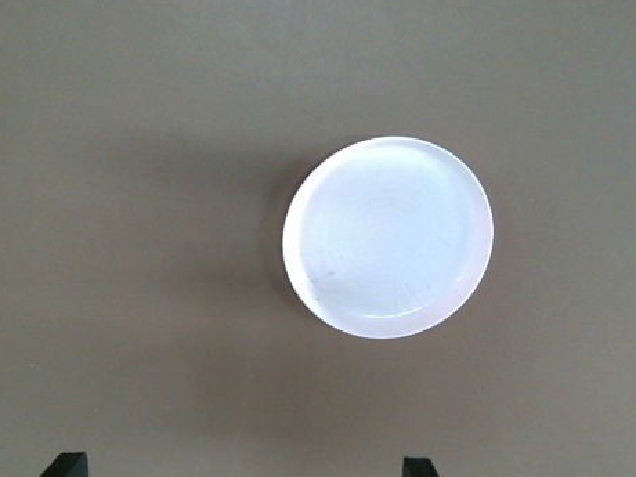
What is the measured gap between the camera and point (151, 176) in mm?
466

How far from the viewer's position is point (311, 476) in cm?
56.6

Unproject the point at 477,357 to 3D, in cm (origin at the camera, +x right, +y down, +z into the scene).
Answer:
(15.8, 11.8, 53.2)

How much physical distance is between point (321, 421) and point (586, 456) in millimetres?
290

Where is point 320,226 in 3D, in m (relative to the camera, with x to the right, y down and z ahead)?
(0.001, -0.010, 0.481)

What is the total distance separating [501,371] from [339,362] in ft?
0.534

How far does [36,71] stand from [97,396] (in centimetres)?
31.3

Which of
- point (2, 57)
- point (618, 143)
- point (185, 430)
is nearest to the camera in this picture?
point (2, 57)

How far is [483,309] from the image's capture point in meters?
0.518

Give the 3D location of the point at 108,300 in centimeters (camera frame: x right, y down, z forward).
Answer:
(-20.0, 5.9, 49.7)

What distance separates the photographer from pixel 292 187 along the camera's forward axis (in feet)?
1.560

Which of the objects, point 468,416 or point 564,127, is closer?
point 564,127

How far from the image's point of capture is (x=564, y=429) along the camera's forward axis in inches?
22.14

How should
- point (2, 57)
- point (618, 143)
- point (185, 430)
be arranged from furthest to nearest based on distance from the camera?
point (185, 430), point (618, 143), point (2, 57)

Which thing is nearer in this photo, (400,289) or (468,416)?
(400,289)

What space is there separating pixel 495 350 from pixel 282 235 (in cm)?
24.0

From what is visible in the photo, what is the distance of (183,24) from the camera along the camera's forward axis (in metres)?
0.434

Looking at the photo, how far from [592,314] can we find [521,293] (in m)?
0.075

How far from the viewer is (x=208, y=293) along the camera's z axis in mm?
500

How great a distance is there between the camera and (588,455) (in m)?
0.573

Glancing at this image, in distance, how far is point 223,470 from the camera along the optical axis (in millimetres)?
559

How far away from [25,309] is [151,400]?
15.3 cm

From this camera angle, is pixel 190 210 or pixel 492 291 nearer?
pixel 190 210
